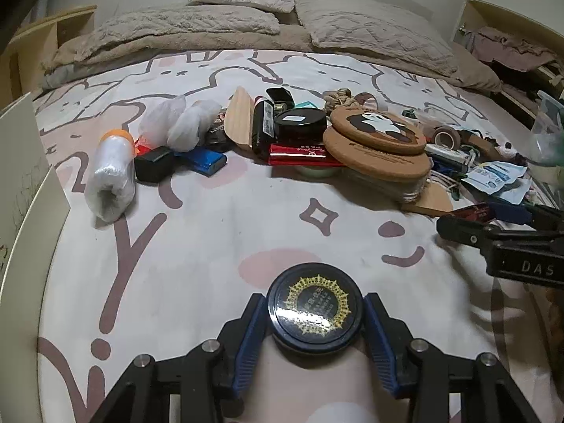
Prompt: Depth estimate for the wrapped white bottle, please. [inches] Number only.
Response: 4.8

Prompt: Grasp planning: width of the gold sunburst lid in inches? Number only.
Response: 1.8

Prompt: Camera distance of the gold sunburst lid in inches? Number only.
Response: 4.3

